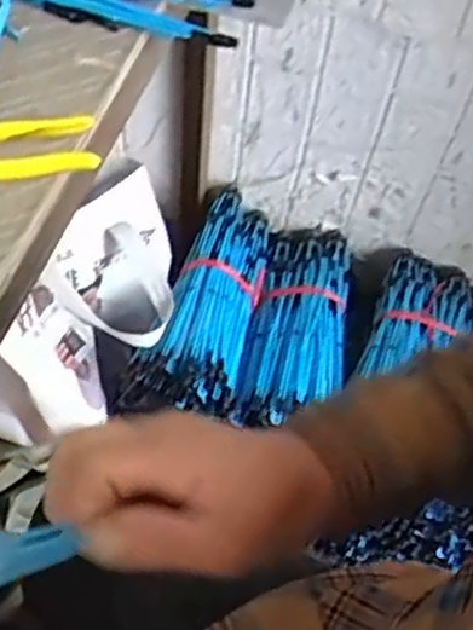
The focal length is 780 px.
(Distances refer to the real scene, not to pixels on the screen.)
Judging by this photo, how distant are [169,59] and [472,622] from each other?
752 mm

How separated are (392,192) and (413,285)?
0.379ft

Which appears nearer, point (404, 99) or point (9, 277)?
point (9, 277)

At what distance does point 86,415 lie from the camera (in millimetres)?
901

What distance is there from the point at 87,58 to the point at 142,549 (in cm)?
39.4

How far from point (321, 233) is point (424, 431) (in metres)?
0.687

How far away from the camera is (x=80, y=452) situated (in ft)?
0.984

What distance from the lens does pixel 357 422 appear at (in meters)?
0.351

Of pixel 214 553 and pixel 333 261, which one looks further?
pixel 333 261

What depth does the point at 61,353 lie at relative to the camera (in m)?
0.884

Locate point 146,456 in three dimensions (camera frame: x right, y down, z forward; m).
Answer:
(-0.034, 0.053, 0.293)

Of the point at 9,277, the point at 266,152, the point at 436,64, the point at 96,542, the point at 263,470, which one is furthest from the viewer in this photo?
the point at 266,152

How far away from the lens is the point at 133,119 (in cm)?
96.8

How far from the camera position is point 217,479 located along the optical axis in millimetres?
306

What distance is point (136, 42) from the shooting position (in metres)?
0.584

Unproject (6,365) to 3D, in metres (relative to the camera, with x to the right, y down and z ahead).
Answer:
(-0.245, 0.054, 0.827)

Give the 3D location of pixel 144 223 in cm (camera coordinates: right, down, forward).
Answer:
(-10.2, -10.2, 86.6)

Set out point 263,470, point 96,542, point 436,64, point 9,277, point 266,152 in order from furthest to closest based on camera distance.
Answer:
point 266,152 > point 436,64 > point 9,277 > point 263,470 > point 96,542

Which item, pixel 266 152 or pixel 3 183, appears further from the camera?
pixel 266 152

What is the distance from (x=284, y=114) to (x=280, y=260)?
0.186 meters

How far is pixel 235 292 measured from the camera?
0.930 meters

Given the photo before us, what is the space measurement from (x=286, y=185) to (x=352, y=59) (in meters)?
0.204

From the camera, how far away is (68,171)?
49.5 centimetres
